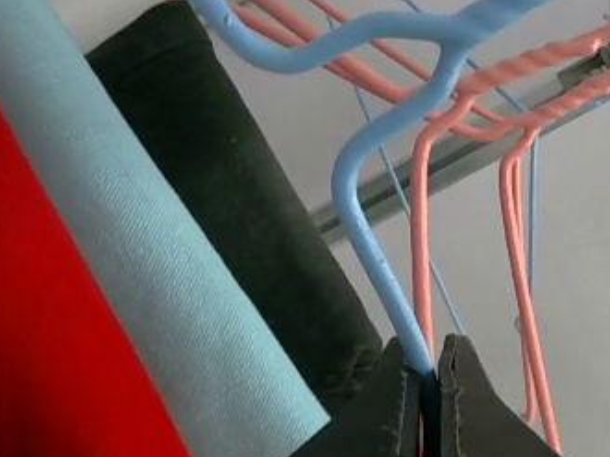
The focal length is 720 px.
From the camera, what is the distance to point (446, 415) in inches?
3.77

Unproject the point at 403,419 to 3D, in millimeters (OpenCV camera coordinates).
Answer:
(13, 26, 95)

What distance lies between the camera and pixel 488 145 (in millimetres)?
591

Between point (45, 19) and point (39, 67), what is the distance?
0.023 m

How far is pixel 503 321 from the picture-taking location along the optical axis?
755mm

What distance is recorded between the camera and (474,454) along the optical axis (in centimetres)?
8.2

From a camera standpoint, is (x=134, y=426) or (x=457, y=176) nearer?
(x=134, y=426)

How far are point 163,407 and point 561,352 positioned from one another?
0.605 meters

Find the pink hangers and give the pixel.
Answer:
(564,82)

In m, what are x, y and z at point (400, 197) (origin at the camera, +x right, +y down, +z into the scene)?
(0.082, -0.027, 0.618)

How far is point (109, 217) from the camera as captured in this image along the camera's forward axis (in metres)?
0.264

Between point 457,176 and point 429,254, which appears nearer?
point 457,176

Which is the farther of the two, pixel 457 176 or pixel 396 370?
pixel 457 176

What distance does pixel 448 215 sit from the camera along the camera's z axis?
2.502ft

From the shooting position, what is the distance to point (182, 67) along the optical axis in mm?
375

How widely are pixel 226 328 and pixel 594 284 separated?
1.824ft

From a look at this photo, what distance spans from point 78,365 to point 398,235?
0.595 meters

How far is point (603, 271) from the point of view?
27.89 inches
